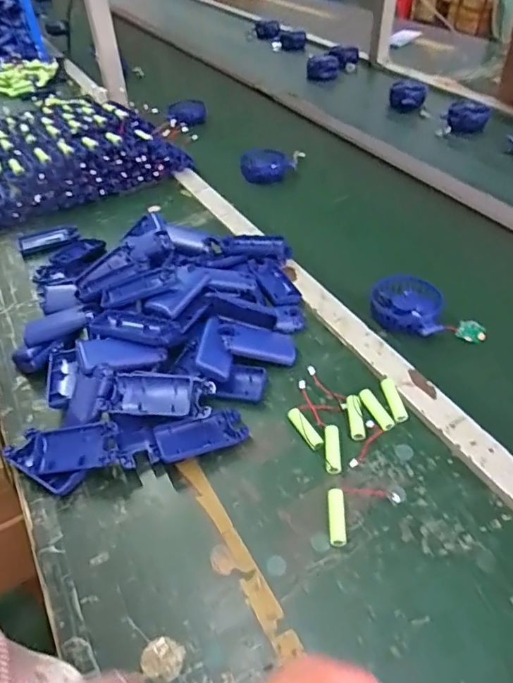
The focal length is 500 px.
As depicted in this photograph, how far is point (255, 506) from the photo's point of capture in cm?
48.5

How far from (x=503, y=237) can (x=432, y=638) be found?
2.157 feet

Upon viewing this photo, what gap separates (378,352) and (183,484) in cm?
27.7

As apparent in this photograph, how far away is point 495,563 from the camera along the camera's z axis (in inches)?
16.99

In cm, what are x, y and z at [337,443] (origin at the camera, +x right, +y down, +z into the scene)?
(8.3, 10.5, 51.8)

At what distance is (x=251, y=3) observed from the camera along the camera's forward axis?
2176 millimetres

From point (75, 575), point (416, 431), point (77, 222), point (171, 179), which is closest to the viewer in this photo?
point (75, 575)

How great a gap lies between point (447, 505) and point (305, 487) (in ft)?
0.44

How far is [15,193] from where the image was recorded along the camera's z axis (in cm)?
87.1

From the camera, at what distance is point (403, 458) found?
1.672ft

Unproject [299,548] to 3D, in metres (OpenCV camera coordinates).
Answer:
(0.039, 0.186, 0.453)

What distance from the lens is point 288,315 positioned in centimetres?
65.2

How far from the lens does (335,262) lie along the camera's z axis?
1.13 metres

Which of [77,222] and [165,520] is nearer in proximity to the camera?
[165,520]

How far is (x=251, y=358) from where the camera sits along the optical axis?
588 mm

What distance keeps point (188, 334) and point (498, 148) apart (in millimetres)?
809

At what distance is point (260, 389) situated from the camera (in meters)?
0.58

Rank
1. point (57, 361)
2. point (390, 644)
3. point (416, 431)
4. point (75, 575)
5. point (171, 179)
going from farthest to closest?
point (171, 179) → point (57, 361) → point (416, 431) → point (75, 575) → point (390, 644)

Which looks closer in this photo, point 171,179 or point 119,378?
point 119,378

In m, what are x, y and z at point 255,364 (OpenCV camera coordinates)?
(-0.001, 0.027, 0.591)

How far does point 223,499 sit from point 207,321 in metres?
0.22

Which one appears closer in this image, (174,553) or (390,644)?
(390,644)

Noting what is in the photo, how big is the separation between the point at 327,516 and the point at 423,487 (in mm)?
99
